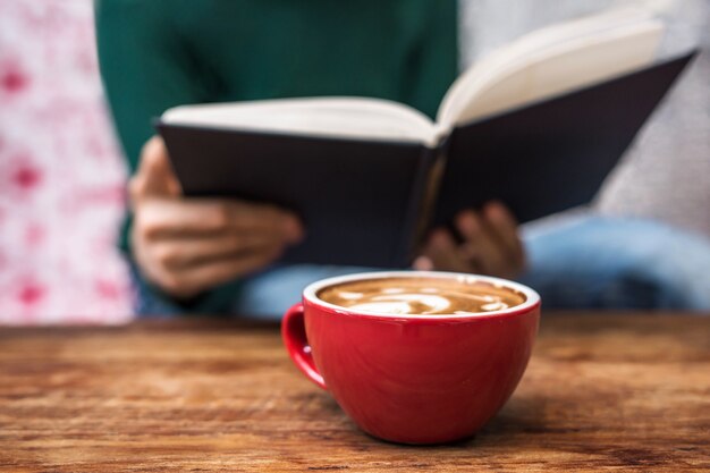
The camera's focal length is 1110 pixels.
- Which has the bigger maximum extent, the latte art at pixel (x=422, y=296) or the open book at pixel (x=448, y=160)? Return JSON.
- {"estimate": "open book"}
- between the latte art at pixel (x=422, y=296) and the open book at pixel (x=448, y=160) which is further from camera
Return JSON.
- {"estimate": "open book"}
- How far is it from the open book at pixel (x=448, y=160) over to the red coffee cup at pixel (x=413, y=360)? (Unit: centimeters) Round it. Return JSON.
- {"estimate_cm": 22}
